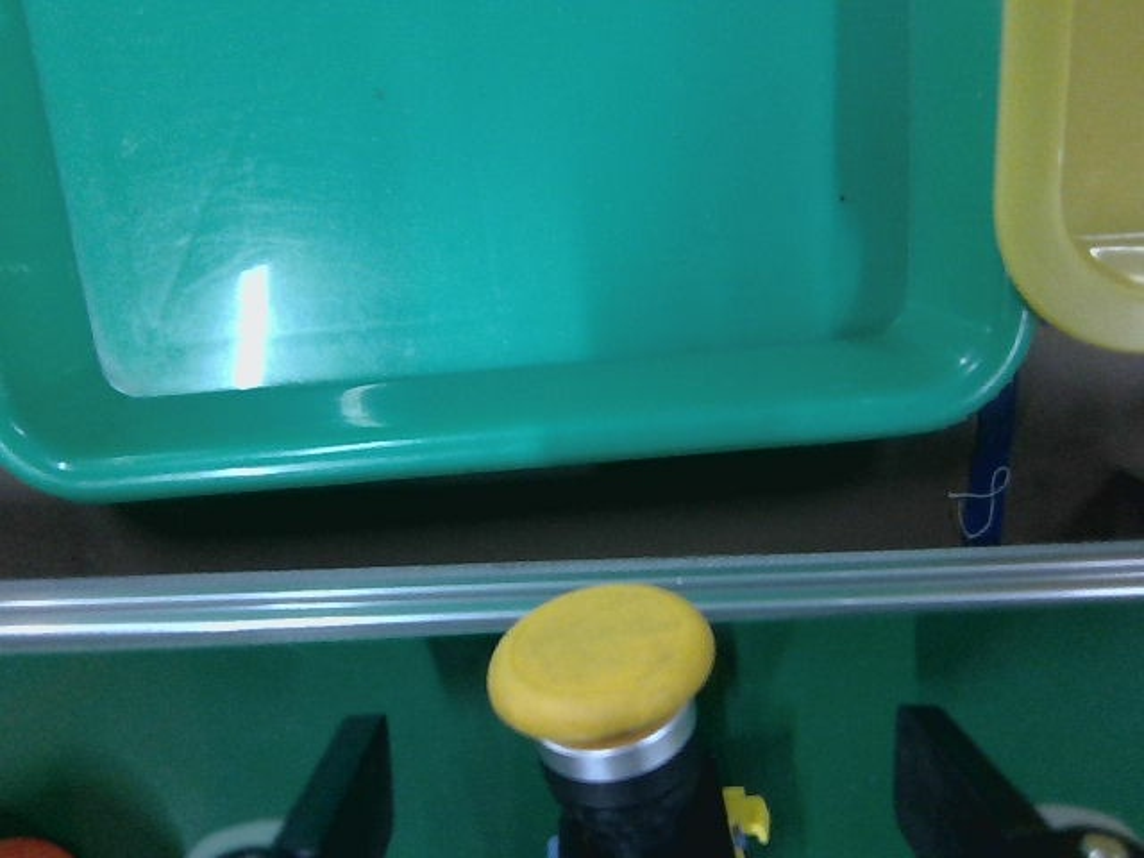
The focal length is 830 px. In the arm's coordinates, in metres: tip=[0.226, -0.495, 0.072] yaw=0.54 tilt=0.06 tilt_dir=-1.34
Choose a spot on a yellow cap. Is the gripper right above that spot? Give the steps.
Yellow cap: pixel (597, 669)
Where the gripper would land: (636, 728)
Error right in the image: about -0.008 m
Error up in the image: about 0.022 m
Image right, in the arm's axes = (cos(yaw), sin(yaw)) = (cos(0.54), sin(0.54)) = (0.858, 0.514)
Image up, in the arm's axes = (-sin(yaw), cos(yaw)) = (-0.514, 0.858)
Move = error right * image right + error up * image up = -0.008 * (0.858, 0.514) + 0.022 * (-0.514, 0.858) = (-0.018, 0.015) m
Goal = tip + move = (0.226, -0.495) + (-0.018, 0.015) = (0.208, -0.480) m
Distance to move = sqrt((-0.018)^2 + 0.015^2) = 0.023 m
Lined up (within 0.02 m)? 0.023 >= 0.02, so no
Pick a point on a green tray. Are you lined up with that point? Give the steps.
Green tray: pixel (351, 240)
Where the gripper would land: (636, 728)
Error right in the image: about -0.068 m
Error up in the image: about 0.097 m
Image right, in the arm's axes = (cos(yaw), sin(yaw)) = (cos(0.54), sin(0.54)) = (0.858, 0.514)
Image up, in the arm's axes = (-sin(yaw), cos(yaw)) = (-0.514, 0.858)
Move = error right * image right + error up * image up = -0.068 * (0.858, 0.514) + 0.097 * (-0.514, 0.858) = (-0.108, 0.048) m
Goal = tip + move = (0.226, -0.495) + (-0.108, 0.048) = (0.118, -0.447) m
Distance to move = sqrt((-0.108)^2 + 0.048^2) = 0.118 m
Lined up (within 0.02 m)? 0.118 >= 0.02, so no
